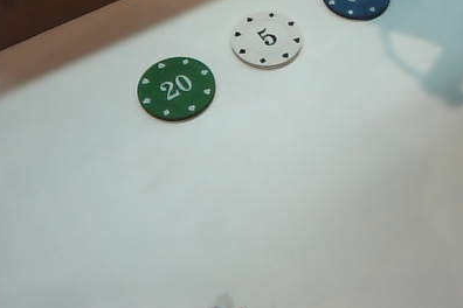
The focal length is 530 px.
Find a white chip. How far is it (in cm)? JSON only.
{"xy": [267, 37], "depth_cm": 28.0}
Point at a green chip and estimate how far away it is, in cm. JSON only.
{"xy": [177, 89], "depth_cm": 26.1}
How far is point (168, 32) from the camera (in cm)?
28.4
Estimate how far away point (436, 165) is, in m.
0.240
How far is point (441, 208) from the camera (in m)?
0.228
